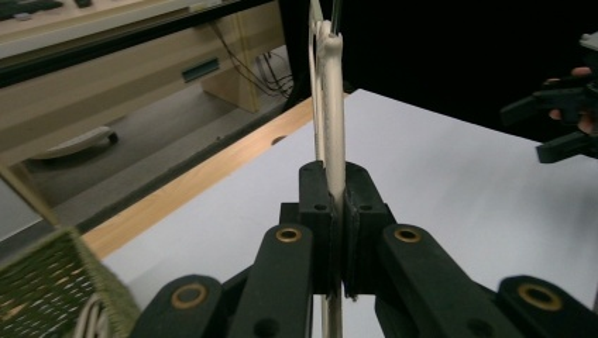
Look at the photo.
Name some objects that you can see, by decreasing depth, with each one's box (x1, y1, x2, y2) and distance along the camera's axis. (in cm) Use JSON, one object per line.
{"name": "wooden desk", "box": [0, 1, 285, 224], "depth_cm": 115.5}
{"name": "wooden desk", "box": [86, 90, 598, 338], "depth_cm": 45.4}
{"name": "green woven basket", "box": [0, 227, 140, 338], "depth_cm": 32.1}

